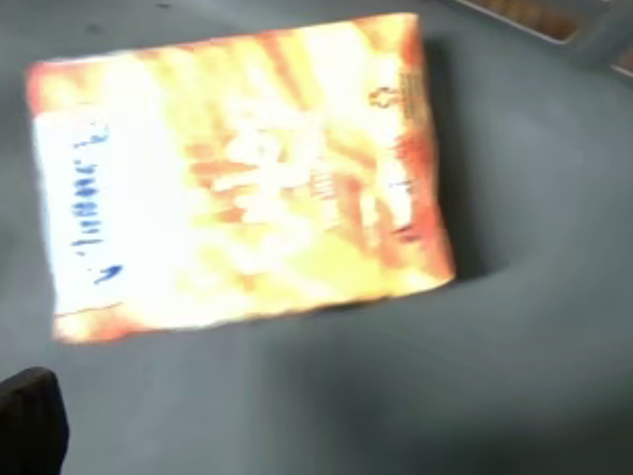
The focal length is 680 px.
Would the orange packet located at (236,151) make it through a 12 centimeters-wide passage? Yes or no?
yes
